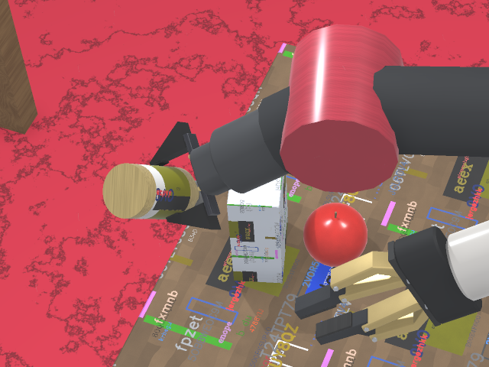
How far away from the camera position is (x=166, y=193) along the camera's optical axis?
1.323 metres

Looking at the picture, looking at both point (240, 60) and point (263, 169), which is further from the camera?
point (240, 60)

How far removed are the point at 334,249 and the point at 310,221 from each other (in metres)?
0.047

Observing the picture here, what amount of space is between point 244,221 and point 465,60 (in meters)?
1.515

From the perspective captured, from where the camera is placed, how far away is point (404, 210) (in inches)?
66.54

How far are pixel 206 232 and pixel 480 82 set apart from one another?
578 mm

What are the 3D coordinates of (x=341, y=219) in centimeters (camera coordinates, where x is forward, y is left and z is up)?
(159.7, -11.8, -4.4)

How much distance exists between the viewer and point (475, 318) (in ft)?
5.213

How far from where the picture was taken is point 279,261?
5.230 feet

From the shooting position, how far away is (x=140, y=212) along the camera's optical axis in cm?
130.1

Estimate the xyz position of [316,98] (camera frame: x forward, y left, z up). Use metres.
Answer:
(1.207, -0.066, 0.078)

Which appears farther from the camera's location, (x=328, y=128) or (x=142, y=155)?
(x=142, y=155)

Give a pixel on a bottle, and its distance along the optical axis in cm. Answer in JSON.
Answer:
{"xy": [149, 191], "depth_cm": 129.8}

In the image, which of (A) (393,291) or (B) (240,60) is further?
(B) (240,60)

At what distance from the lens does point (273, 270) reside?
63.38 inches

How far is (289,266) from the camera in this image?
5.402 feet

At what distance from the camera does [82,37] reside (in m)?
3.026

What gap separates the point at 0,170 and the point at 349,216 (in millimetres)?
1364
